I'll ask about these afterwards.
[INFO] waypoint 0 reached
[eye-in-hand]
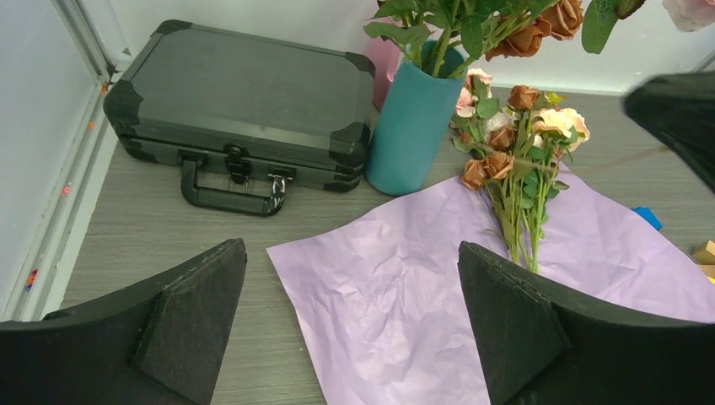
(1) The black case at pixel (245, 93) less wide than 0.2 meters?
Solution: No.
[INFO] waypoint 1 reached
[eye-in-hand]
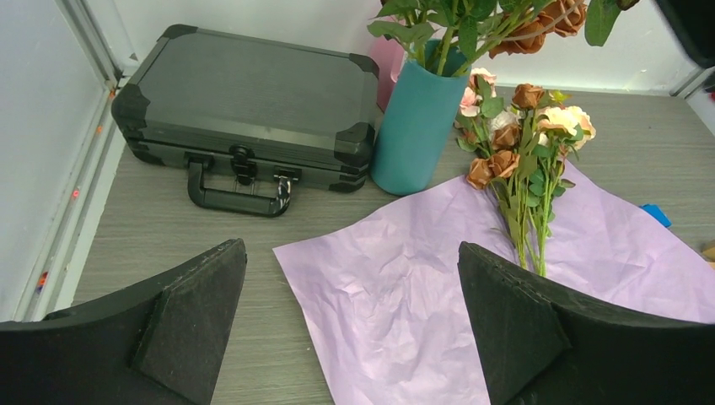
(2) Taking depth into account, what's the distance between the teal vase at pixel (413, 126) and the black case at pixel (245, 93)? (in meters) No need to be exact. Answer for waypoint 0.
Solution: 0.23 meters.
